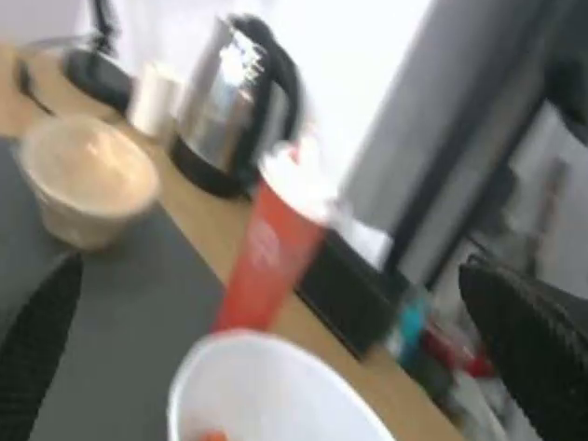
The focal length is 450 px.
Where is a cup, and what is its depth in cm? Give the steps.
Location: (294, 202)
Opposite edges: (245, 234), (314, 254)
Apparent size = sqrt((314 - 245)^2 + (254 - 234)^2) = 72 px
Physical size ≈ 7.5 cm
Distance from the camera = focal length * physical size / apparent size = 450 * 7.5 / 72 = 46.9 cm
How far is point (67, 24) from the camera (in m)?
1.248
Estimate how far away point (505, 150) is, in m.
1.115
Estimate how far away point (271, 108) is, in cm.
83.5
